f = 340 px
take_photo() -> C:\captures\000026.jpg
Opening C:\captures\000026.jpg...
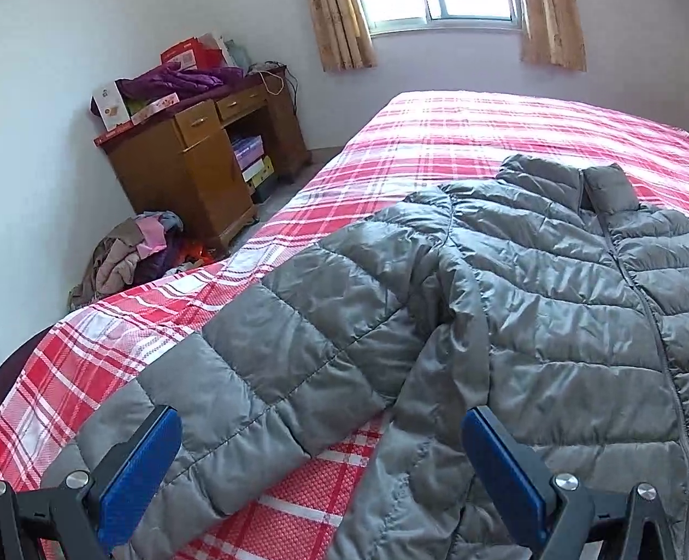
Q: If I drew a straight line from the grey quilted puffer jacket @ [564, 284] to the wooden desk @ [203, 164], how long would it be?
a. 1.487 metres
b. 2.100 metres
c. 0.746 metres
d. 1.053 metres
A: a. 1.487 metres
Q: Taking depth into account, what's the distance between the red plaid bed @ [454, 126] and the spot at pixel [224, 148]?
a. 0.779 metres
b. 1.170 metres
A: b. 1.170 metres
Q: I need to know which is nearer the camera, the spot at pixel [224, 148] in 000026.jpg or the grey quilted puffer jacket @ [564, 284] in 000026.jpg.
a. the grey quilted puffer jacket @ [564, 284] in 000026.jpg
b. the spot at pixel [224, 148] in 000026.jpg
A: a. the grey quilted puffer jacket @ [564, 284] in 000026.jpg
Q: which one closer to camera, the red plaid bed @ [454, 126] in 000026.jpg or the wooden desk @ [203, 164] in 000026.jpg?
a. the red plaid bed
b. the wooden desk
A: a. the red plaid bed
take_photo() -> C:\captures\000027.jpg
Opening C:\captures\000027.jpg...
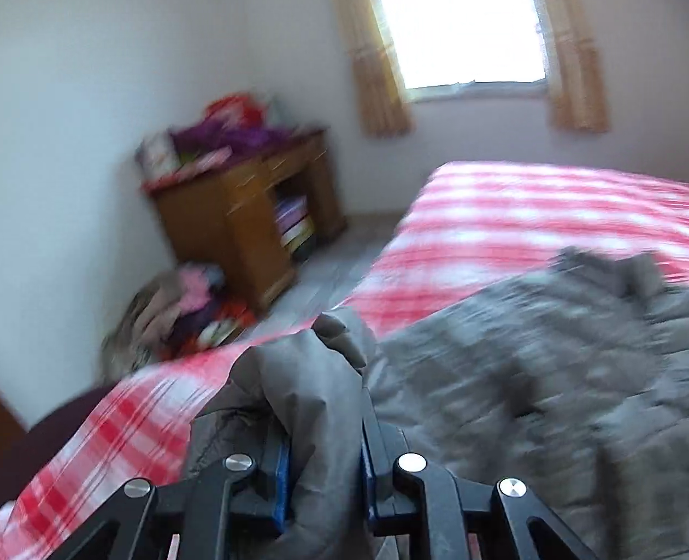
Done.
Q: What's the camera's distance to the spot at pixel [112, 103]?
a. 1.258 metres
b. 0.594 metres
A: a. 1.258 metres
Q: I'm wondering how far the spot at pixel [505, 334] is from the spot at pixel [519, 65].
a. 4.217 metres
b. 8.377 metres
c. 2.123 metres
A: c. 2.123 metres
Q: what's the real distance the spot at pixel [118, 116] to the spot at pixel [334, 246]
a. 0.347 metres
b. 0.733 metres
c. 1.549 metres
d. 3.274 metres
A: c. 1.549 metres
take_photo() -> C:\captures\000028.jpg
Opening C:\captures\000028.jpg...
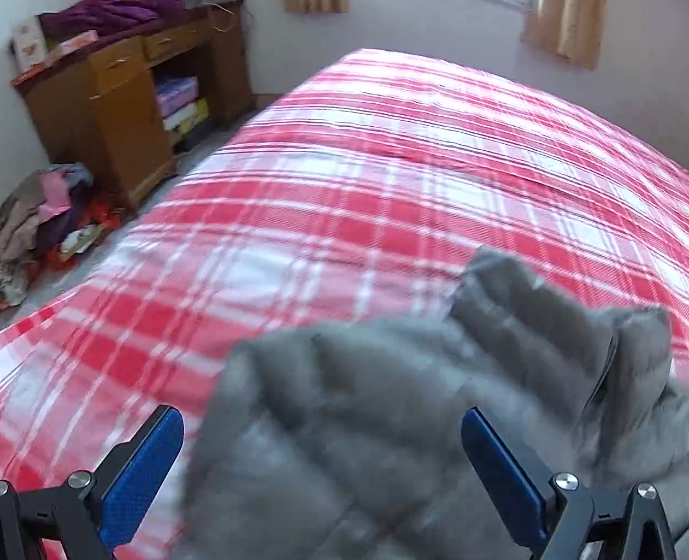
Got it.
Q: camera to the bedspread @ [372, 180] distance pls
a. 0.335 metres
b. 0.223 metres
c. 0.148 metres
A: a. 0.335 metres
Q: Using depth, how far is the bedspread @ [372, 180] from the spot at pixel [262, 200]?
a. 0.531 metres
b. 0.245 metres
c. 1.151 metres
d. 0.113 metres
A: d. 0.113 metres
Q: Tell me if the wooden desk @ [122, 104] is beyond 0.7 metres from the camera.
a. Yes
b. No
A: a. Yes
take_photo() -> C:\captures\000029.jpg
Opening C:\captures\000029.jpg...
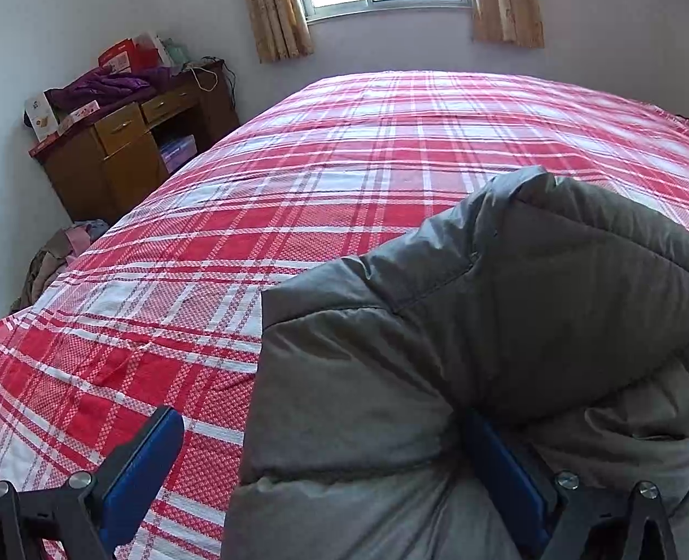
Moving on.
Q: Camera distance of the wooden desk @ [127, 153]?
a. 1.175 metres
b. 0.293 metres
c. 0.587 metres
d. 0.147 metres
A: a. 1.175 metres
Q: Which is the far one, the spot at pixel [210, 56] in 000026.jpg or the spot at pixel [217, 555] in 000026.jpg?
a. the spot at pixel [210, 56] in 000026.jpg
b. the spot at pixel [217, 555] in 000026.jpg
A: a. the spot at pixel [210, 56] in 000026.jpg
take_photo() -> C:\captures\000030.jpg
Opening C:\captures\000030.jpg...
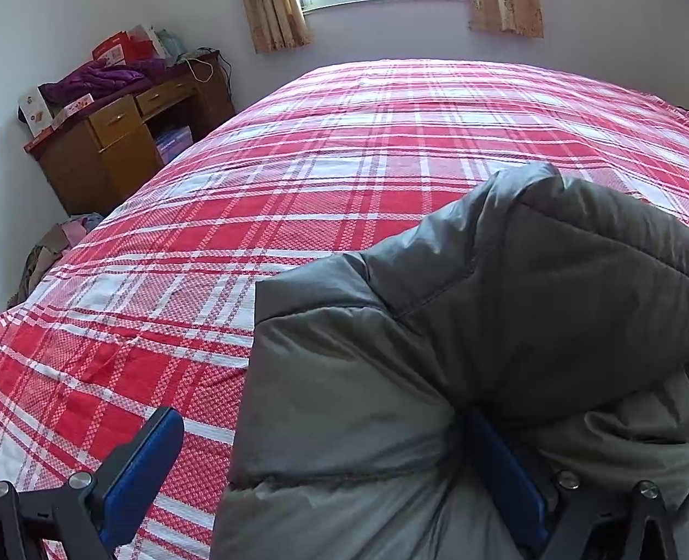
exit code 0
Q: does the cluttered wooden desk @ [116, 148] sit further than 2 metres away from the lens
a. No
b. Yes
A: a. No
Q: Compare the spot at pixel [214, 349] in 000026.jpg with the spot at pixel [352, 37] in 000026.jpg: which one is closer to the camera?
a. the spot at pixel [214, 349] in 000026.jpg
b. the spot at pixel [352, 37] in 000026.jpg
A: a. the spot at pixel [214, 349] in 000026.jpg
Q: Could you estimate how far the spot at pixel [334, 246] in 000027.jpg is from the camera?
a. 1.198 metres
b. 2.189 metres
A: b. 2.189 metres
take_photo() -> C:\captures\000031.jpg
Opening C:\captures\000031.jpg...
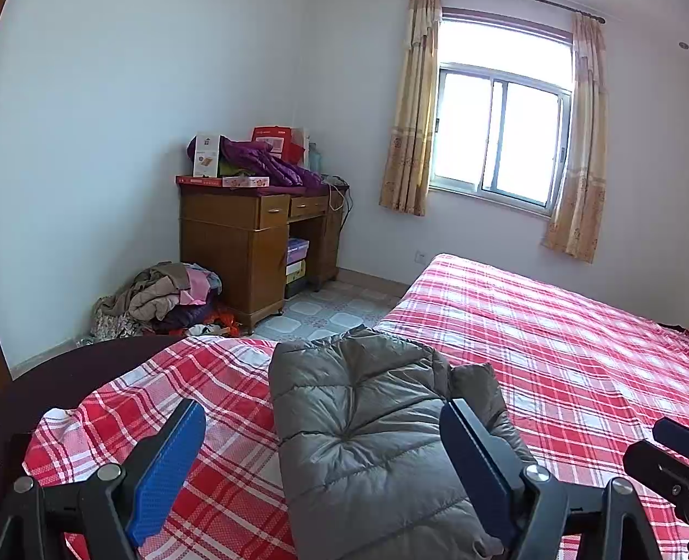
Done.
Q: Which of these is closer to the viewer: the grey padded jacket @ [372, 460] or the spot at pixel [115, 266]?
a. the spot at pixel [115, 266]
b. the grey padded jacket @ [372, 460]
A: b. the grey padded jacket @ [372, 460]
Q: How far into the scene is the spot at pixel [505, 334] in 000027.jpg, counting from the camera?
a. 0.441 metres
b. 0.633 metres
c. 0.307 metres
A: c. 0.307 metres
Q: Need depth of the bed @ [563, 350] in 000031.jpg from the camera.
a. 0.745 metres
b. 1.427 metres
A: a. 0.745 metres
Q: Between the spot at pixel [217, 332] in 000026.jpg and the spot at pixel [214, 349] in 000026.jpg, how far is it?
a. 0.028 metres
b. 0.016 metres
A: b. 0.016 metres
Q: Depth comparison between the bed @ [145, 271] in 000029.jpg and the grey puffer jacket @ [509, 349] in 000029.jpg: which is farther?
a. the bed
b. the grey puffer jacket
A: a. the bed
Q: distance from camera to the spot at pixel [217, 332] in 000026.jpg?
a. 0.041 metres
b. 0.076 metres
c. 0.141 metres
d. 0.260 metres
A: d. 0.260 metres
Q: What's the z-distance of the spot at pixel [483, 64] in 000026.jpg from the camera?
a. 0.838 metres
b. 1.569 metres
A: b. 1.569 metres
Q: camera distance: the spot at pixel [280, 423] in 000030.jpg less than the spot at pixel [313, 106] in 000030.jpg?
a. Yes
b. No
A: a. Yes
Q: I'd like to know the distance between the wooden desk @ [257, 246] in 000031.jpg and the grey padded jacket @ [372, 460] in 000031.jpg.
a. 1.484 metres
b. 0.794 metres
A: a. 1.484 metres
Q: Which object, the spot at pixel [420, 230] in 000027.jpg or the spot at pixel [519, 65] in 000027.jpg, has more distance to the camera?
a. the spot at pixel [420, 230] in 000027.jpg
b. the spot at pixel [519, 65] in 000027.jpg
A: b. the spot at pixel [519, 65] in 000027.jpg
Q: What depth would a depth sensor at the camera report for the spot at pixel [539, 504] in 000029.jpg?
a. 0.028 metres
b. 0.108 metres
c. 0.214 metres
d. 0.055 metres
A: d. 0.055 metres
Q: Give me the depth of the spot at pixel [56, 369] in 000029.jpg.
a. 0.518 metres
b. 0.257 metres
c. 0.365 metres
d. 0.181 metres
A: d. 0.181 metres
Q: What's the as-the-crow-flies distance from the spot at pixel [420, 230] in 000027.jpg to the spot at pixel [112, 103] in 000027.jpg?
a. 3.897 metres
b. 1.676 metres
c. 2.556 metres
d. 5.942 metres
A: b. 1.676 metres
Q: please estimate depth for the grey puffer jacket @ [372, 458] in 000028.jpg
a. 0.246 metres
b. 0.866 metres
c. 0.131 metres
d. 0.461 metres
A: c. 0.131 metres
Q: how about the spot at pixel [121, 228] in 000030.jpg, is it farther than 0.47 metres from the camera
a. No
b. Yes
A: a. No
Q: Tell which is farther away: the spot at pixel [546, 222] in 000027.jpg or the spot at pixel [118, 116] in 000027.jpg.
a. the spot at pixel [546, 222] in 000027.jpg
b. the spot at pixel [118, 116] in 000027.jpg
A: b. the spot at pixel [118, 116] in 000027.jpg
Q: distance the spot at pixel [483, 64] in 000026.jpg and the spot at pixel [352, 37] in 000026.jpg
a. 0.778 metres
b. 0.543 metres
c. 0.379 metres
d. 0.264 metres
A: a. 0.778 metres
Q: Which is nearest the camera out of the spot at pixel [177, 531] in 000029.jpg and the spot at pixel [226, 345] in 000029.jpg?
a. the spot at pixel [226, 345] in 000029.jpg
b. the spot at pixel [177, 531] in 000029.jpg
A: b. the spot at pixel [177, 531] in 000029.jpg
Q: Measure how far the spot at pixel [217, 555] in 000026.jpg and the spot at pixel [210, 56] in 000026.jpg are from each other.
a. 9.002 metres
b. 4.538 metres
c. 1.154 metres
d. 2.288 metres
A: d. 2.288 metres
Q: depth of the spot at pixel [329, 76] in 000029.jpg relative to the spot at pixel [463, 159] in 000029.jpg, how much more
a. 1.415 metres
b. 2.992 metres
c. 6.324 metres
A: a. 1.415 metres
